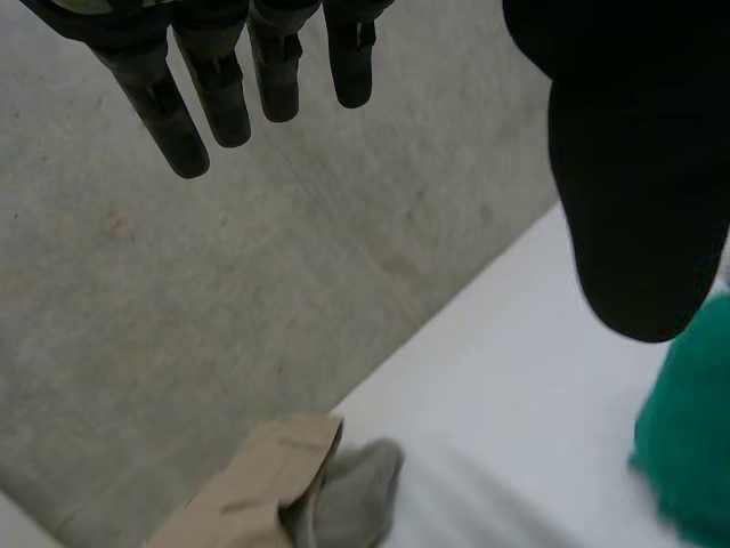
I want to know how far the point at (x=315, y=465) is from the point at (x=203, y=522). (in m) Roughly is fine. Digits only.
0.11
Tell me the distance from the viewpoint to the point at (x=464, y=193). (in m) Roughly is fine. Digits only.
0.75
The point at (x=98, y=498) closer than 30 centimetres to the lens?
No.
